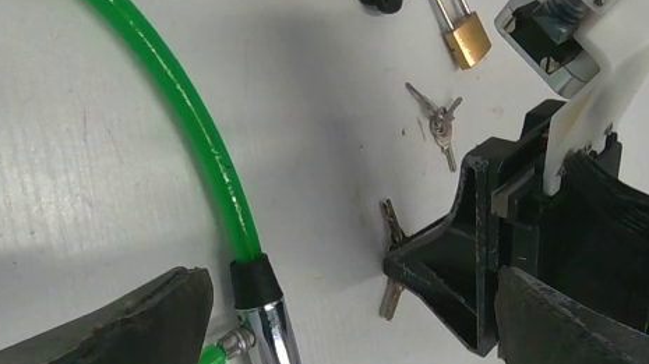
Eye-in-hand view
Relative to the brass padlock, is a leftward gripper move in the camera view a move away from or toward it?
A: toward
B: away from
Answer: B
If the gripper pulled the brass padlock sideways toward itself, which way would the brass padlock slide, left or right, from the camera's view?
A: right
B: left
Answer: B
